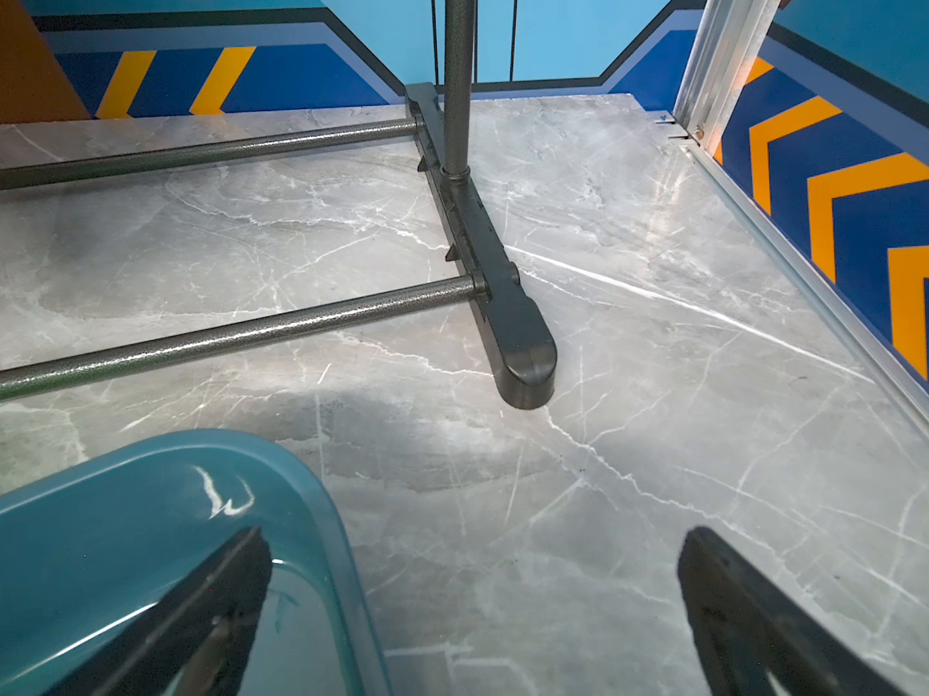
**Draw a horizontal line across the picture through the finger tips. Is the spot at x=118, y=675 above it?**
no

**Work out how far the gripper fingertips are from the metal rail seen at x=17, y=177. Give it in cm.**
42.7

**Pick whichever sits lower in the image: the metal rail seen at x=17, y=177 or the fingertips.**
the fingertips

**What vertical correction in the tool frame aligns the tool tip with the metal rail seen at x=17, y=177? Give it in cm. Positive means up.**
2.9

